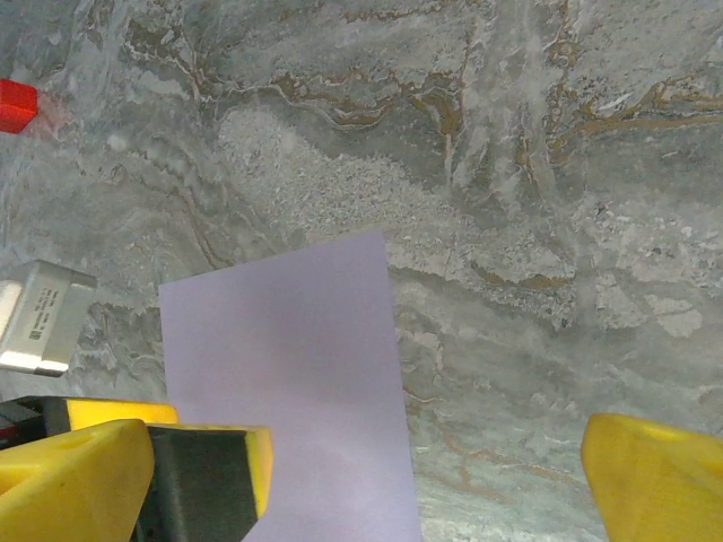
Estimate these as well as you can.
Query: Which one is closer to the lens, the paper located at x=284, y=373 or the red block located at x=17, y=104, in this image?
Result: The paper.
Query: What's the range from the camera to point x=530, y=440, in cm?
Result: 17.0 centimetres.
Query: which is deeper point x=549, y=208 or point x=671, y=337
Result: Point x=549, y=208.
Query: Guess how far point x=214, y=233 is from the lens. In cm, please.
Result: 28.5 centimetres.
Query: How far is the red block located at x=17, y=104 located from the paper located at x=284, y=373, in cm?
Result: 43.7 centimetres.
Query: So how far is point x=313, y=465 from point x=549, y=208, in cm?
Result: 17.4 centimetres.
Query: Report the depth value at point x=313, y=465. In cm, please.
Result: 23.4 centimetres.
